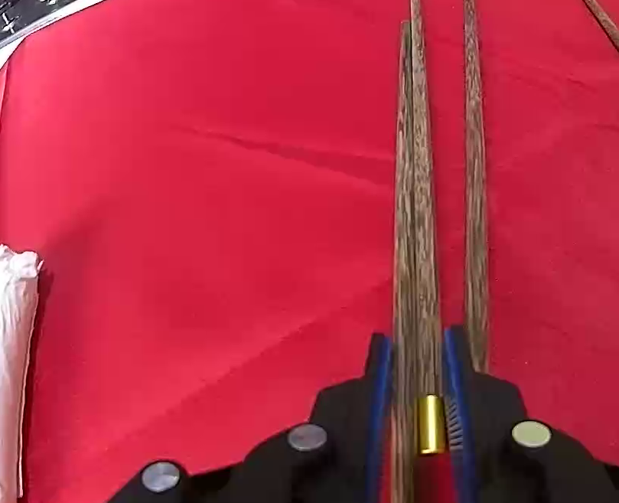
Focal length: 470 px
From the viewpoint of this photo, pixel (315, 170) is 18cm away.
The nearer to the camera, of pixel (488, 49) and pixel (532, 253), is pixel (532, 253).
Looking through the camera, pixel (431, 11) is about 23cm away.
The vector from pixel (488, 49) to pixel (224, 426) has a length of 20cm.
